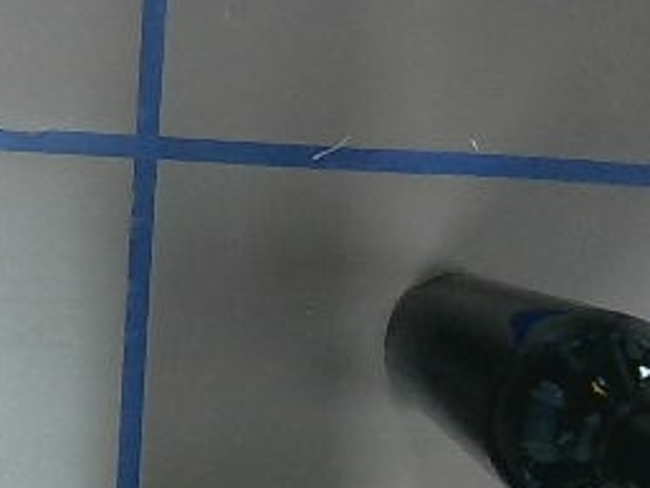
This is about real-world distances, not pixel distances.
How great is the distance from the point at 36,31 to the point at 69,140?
0.046 metres

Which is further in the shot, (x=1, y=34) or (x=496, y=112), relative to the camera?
(x=496, y=112)

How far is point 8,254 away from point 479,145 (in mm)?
210

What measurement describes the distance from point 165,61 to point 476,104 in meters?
0.137

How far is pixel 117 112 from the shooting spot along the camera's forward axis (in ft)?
1.623

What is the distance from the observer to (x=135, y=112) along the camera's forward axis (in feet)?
1.628

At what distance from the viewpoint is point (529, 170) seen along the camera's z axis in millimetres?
534

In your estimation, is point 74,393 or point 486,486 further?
point 486,486

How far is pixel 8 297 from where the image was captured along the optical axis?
492 millimetres

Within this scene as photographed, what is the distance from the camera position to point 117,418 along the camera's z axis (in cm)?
50.6

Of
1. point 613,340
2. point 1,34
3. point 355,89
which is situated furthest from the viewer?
point 355,89

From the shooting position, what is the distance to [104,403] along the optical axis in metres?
0.504

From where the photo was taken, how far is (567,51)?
1.747ft

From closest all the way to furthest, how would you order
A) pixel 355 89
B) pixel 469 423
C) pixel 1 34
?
pixel 469 423 → pixel 1 34 → pixel 355 89

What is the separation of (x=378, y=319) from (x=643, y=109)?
150mm

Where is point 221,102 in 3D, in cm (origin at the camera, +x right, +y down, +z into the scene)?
(-4.5, -6.0, 50.3)

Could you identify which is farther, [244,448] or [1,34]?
[244,448]

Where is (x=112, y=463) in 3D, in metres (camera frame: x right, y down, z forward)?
(-0.094, 0.097, 0.507)

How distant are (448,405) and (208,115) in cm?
16.4

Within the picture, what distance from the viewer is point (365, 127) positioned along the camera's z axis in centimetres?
51.7

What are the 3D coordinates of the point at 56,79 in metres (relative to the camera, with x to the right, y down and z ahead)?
(-0.112, -0.069, 0.489)

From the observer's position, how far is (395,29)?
1.693ft

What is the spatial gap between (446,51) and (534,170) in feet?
0.217
